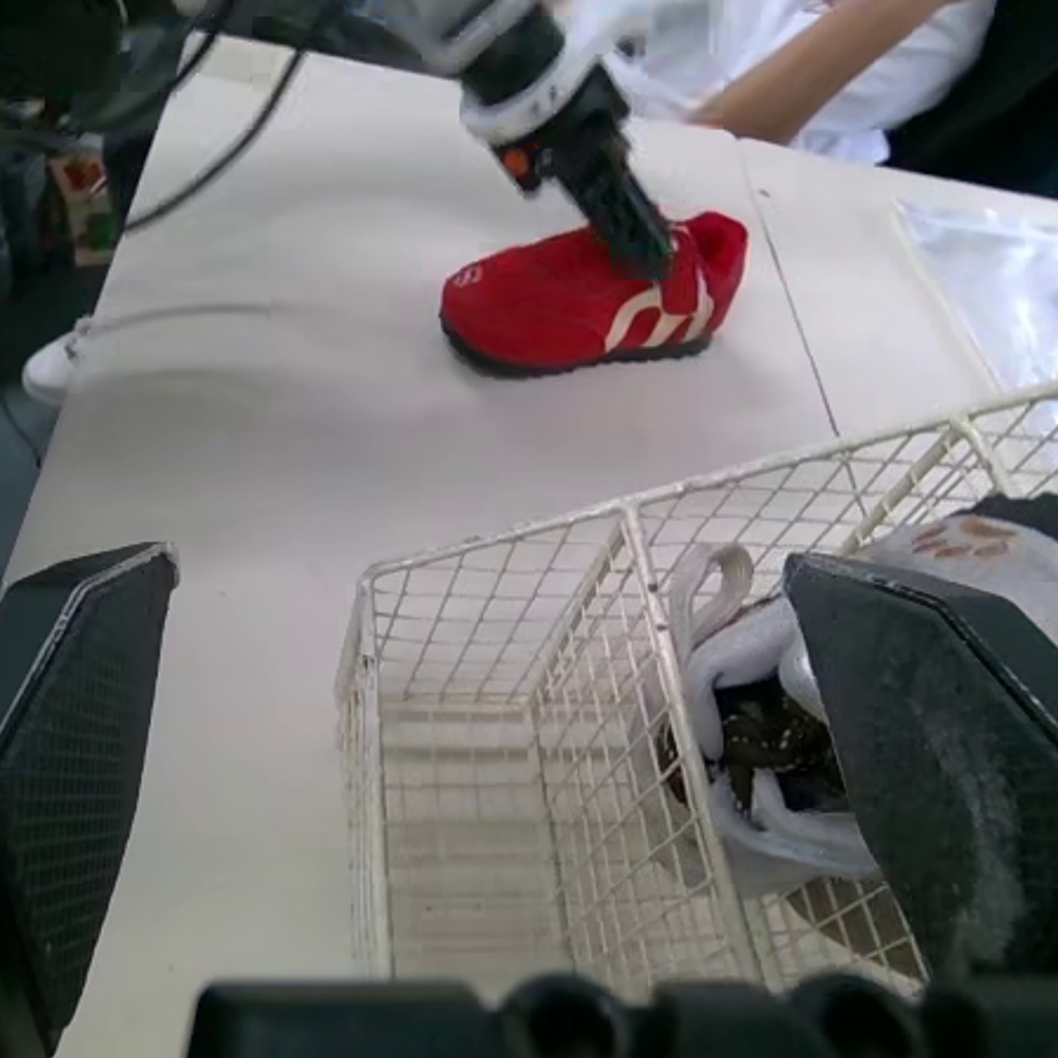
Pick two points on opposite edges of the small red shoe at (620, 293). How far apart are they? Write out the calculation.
Physical span: about 14.9 cm
Endpoints: (441, 319), (740, 277)
Apparent span = sqrt((740 - 441)^2 + (319 - 277)^2) = 302 px
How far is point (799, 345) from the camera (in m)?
0.480
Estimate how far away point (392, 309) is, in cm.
44.7
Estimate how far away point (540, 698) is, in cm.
32.7
